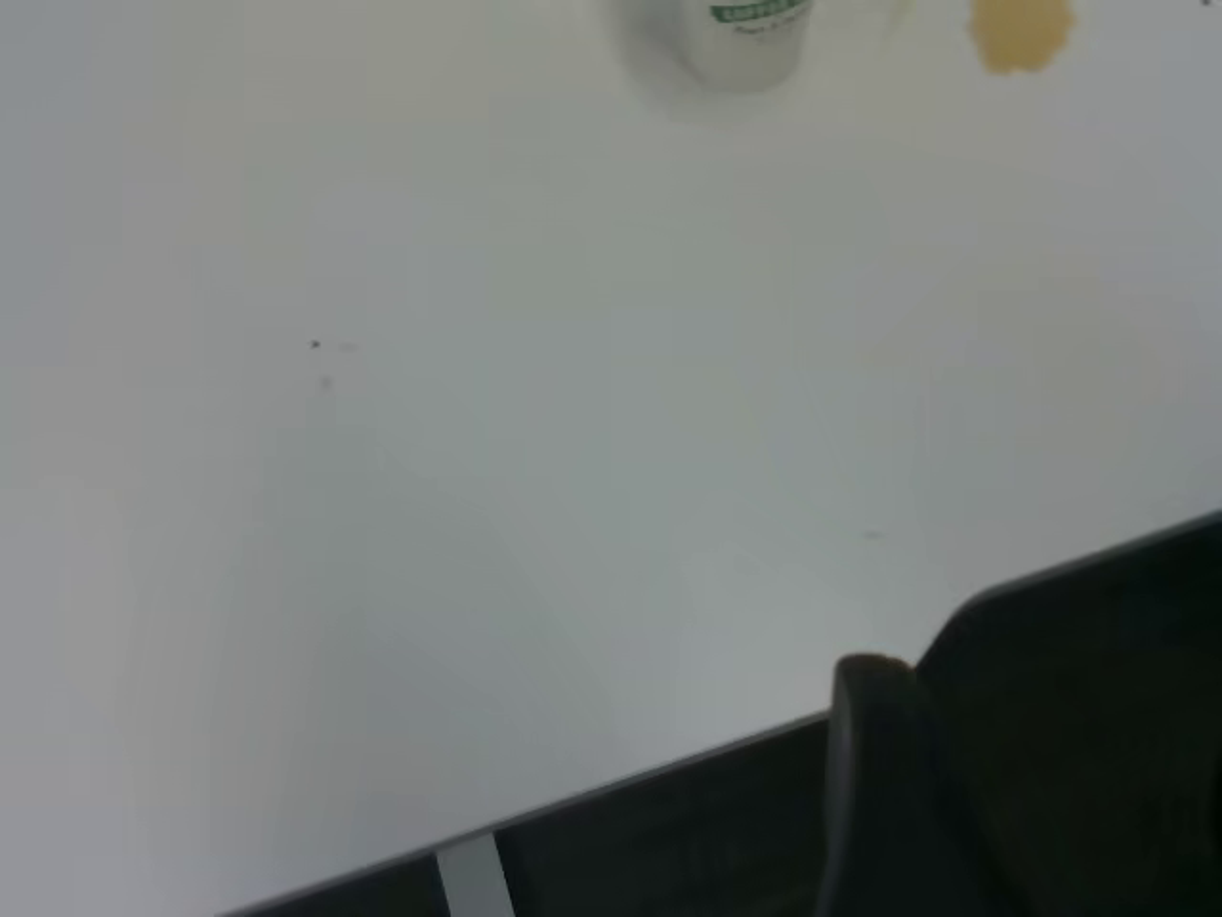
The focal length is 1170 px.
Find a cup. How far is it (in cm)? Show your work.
Pixel: (732, 35)
Endpoints: (680, 46), (800, 46)
Span in the image = 800 - 680 = 120 px
True span ≈ 6.2 cm
Distance from the camera = focal length × true span / span in the image = 1170 × 6.2 / 120 = 60.5 cm
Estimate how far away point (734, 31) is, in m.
0.566
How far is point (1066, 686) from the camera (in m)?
1.376
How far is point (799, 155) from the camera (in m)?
0.584
